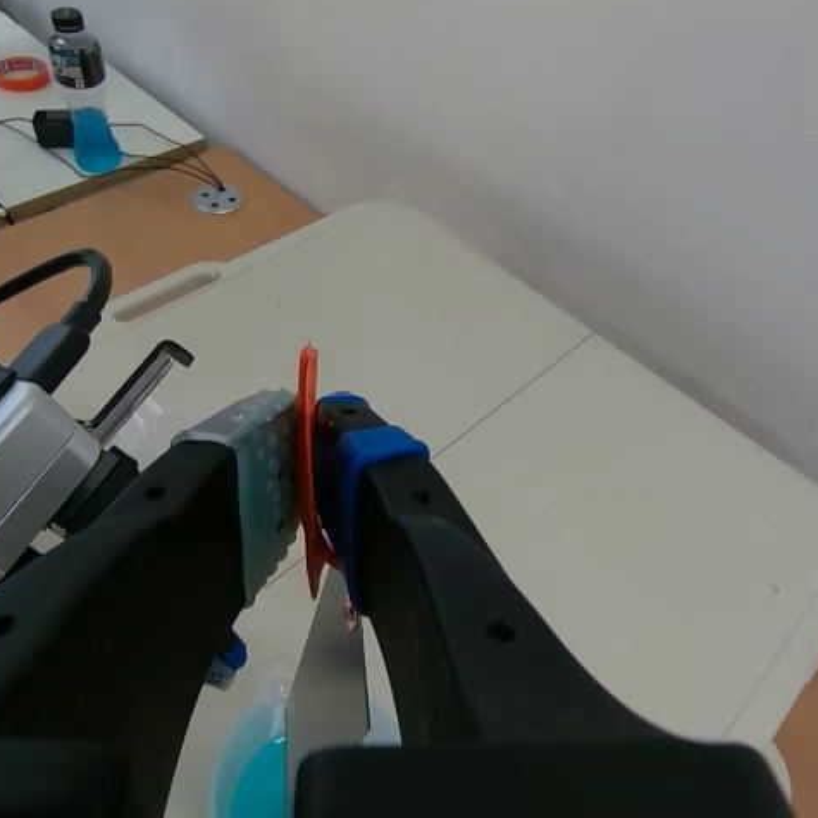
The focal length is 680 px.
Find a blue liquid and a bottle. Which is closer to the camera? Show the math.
Blue liquid: pixel (97, 154), depth ≈ 103.7 cm
Bottle: pixel (74, 50), depth ≈ 90.5 cm
Comparison: 90.5 < 103.7
Closer to the camera: bottle
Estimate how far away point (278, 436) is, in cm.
11.6
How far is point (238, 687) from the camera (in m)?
0.40
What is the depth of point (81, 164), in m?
1.04
